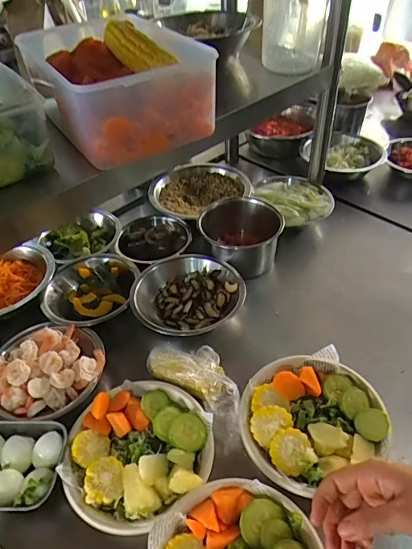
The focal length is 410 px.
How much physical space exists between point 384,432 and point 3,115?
58.3 cm

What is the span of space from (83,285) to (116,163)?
292 millimetres

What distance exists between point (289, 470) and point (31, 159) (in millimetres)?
473

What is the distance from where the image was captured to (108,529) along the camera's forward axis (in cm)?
45.2

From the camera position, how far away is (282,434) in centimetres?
50.1

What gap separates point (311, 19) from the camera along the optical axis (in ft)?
2.305

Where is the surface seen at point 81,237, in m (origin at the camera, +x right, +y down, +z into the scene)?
(-0.240, -0.071, 0.794)

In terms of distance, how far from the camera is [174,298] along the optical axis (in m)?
0.694

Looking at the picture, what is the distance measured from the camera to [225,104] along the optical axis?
2.732 feet

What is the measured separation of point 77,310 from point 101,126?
1.062 ft

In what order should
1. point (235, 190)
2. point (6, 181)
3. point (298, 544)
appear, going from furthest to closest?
point (235, 190) > point (6, 181) > point (298, 544)

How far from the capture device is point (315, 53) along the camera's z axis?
27.51 inches

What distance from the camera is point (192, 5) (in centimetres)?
178.3

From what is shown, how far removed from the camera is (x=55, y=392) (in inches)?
22.64

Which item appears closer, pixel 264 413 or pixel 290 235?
pixel 264 413

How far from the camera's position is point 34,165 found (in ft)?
1.593

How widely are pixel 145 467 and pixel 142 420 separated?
66 millimetres

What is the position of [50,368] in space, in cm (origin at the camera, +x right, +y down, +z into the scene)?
(-22.2, 13.4, 58.7)

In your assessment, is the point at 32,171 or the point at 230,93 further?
the point at 230,93

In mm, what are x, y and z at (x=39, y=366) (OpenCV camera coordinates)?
(-239, 132, 590)

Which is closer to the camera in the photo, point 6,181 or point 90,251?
point 6,181

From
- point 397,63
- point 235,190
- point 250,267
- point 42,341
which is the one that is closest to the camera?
point 42,341

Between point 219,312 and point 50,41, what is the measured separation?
3.807 feet
